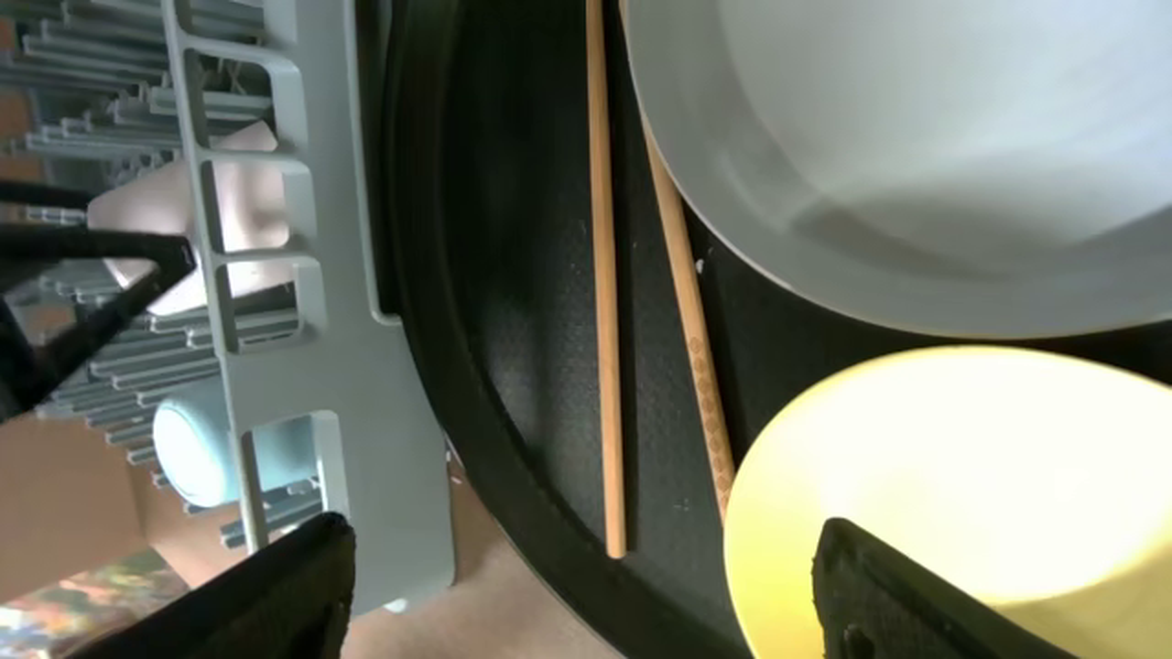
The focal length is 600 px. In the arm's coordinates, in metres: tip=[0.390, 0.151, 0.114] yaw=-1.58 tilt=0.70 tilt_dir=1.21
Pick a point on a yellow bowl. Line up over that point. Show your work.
Yellow bowl: at (986, 451)
Going straight down, the gripper lands at: (757, 423)
Error right in the picture ≈ 0.046 m
Error up in the picture ≈ -0.009 m
Picture right, in the arm's axes = (cos(yaw), sin(yaw)) = (cos(-1.58), sin(-1.58)) = (-0.009, -1.000)
Picture up, in the arm's axes = (-sin(yaw), cos(yaw)) = (1.000, -0.009)
Move = error right × picture right + error up × picture up = 0.046 × (-0.009, -1.000) + (-0.009) × (1.000, -0.009) = (-0.009, -0.046) m
Target = tip + move = (0.390, 0.151) + (-0.009, -0.046) = (0.381, 0.105) m
Length of the move = √((-0.009)² + (-0.046)²) = 0.047 m
Lined up before moving (within 0.02 m)? 0.047 ≥ 0.02, so no
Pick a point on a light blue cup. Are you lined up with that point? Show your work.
Light blue cup: at (193, 447)
Going straight down, the gripper lands at: (757, 423)
Error right in the picture ≈ -0.242 m
Error up in the picture ≈ -0.055 m
Picture right, in the arm's axes = (cos(yaw), sin(yaw)) = (cos(-1.58), sin(-1.58)) = (-0.009, -1.000)
Picture up, in the arm's axes = (-sin(yaw), cos(yaw)) = (1.000, -0.009)
Move = error right × picture right + error up × picture up = -0.242 × (-0.009, -1.000) + (-0.055) × (1.000, -0.009) = (-0.053, 0.242) m
Target = tip + move = (0.390, 0.151) + (-0.053, 0.242) = (0.337, 0.393) m
Length of the move = √((-0.053)² + 0.242²) = 0.248 m
Lined up (within 0.02 m)? 0.248 ≥ 0.02, so no
